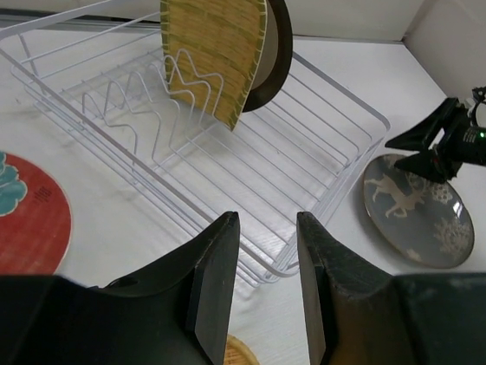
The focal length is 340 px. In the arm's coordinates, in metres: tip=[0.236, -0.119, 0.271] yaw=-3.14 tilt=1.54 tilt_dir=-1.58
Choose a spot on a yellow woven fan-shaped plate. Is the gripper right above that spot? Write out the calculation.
Yellow woven fan-shaped plate: at (212, 6)
Going straight down, the gripper lands at: (193, 342)
Error right in the picture ≈ -0.050 m, ignoring height (the point only appears right of the landing spot because of the viewpoint)
Error up in the picture ≈ 0.362 m
Picture right, in the arm's axes = (cos(yaw), sin(yaw)) = (cos(-3.14), sin(-3.14)) = (-1.000, -0.002)
Picture up, in the arm's axes = (-sin(yaw), cos(yaw)) = (0.002, -1.000)
Move = error right × picture right + error up × picture up = -0.050 × (-1.000, -0.002) + 0.362 × (0.002, -1.000) = (0.051, -0.362) m
New position = tip + move = (0.236, -0.119) + (0.051, -0.362) = (0.287, -0.481) m
Distance to move = √(0.051² + (-0.362)²) = 0.366 m
Lined up (within 0.02 m)? 0.366 ≥ 0.02, so no
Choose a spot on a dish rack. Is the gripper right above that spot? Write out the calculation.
Dish rack: at (295, 153)
Going straight down, the gripper lands at: (193, 342)
Error right in the picture ≈ 0.122 m
Error up in the picture ≈ 0.294 m
Picture right, in the arm's axes = (cos(yaw), sin(yaw)) = (cos(-3.14), sin(-3.14)) = (-1.000, -0.002)
Picture up, in the arm's axes = (-sin(yaw), cos(yaw)) = (0.002, -1.000)
Move = error right × picture right + error up × picture up = 0.122 × (-1.000, -0.002) + 0.294 × (0.002, -1.000) = (-0.121, -0.294) m
New position = tip + move = (0.236, -0.119) + (-0.121, -0.294) = (0.115, -0.413) m
Distance to move = √((-0.121)² + (-0.294)²) = 0.318 m
Lined up (within 0.02 m)? 0.318 ≥ 0.02, so no
